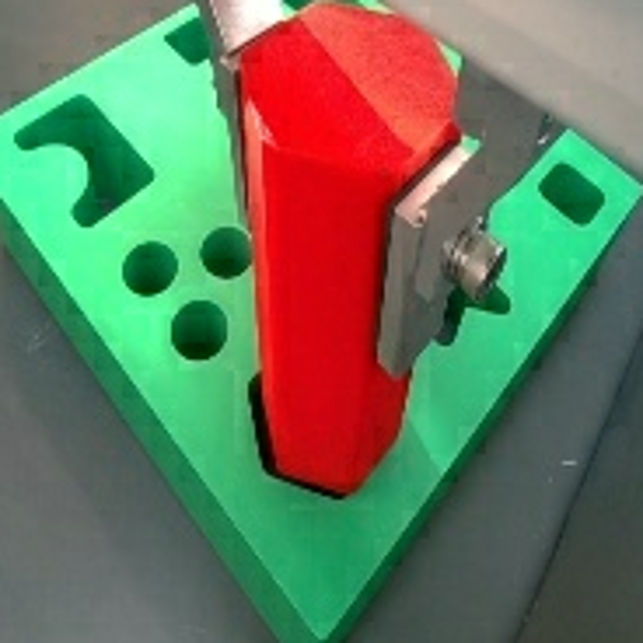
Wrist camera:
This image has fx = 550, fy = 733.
how far between the prism at (x=319, y=309) and the board at (x=473, y=379)
Answer: That's roughly 92 mm.
how far between the surface at (x=588, y=277) and the surface at (x=480, y=606)
Answer: That's roughly 131 mm.
how far between the surface at (x=228, y=228) and the surface at (x=410, y=270)
Answer: That's roughly 131 mm.
how far between the surface at (x=284, y=200) and the surface at (x=431, y=61)
Answer: That's roughly 46 mm.
